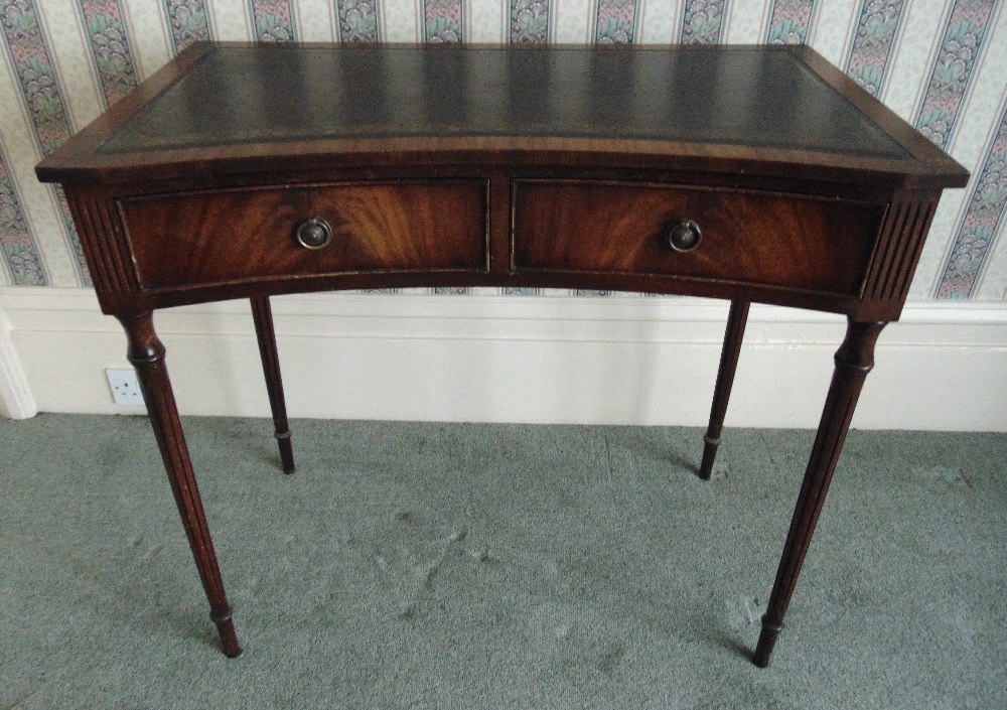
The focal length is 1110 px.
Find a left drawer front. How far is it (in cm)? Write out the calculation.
Location: (276, 220)
Opposite edges: (131, 241), (484, 223)
Apparent span = sqrt((484 - 131)^2 + (241 - 223)^2) = 353 px
Real span ≈ 37.4 cm
Depth = focal length * real span / apparent span = 1110 * 37.4 / 353 = 117.6 cm
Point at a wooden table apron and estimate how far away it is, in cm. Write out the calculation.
Location: (501, 205)
Opposite edges: (43, 177), (960, 184)
Apparent span = sqrt((960 - 43)^2 + (184 - 177)^2) = 917 px
Real span ≈ 97.1 cm
Depth = focal length * real span / apparent span = 1110 * 97.1 / 917 = 117.5 cm
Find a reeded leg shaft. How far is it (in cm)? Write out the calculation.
Location: (819, 471)
Opposite edges: (758, 665), (867, 323)
Apparent span = sqrt((867 - 758)^2 + (665 - 323)^2) = 359 px
Real span ≈ 41.5 cm
Depth = focal length * real span / apparent span = 1110 * 41.5 / 359 = 128.3 cm
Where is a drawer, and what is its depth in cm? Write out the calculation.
Location: (720, 223)
Opposite edges: (515, 223), (871, 244)
Apparent span = sqrt((871 - 515)^2 + (244 - 223)^2) = 357 px
Real span ≈ 37.5 cm
Depth = focal length * real span / apparent span = 1110 * 37.5 / 357 = 116.6 cm
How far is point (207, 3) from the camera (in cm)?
154.9
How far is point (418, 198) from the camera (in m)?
1.171
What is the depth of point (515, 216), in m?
1.182
